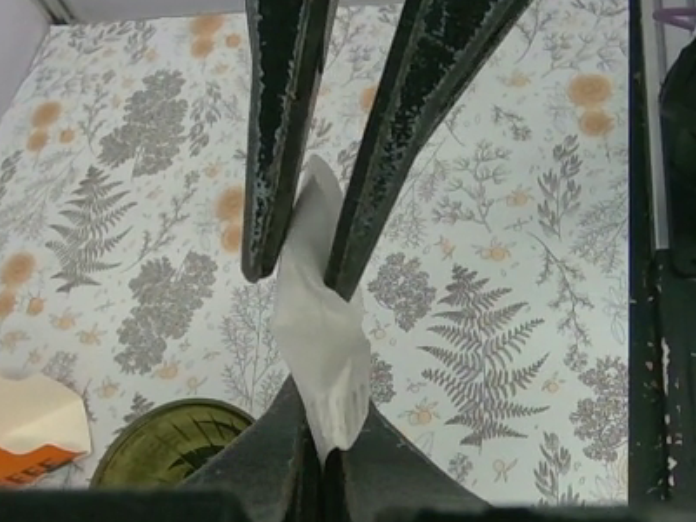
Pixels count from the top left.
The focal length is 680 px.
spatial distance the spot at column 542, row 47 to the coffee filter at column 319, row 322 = 65 cm
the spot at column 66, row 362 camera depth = 63 cm
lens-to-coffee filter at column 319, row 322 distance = 11 cm
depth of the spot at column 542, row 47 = 69 cm
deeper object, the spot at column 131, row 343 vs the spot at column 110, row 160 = The spot at column 110, row 160
